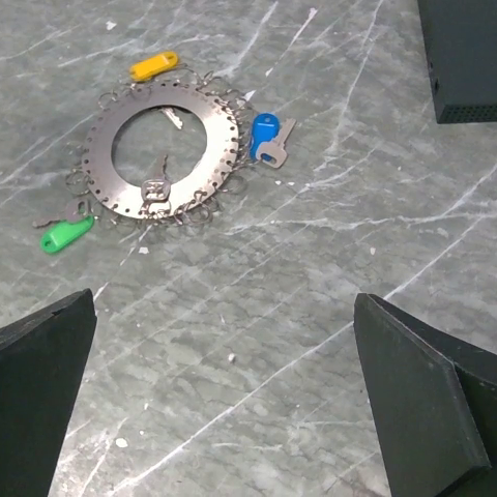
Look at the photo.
Which is farther from the fingertips of the gripper in this image, the yellow key at (162, 62) or the blue key at (265, 123)? yellow key
Given that the yellow key at (162, 62) won't move, must the silver key at (271, 149) go left or right to reach it? left
which way does the yellow key at (162, 62) move in the image to get to the silver key at (271, 149), up or down? down
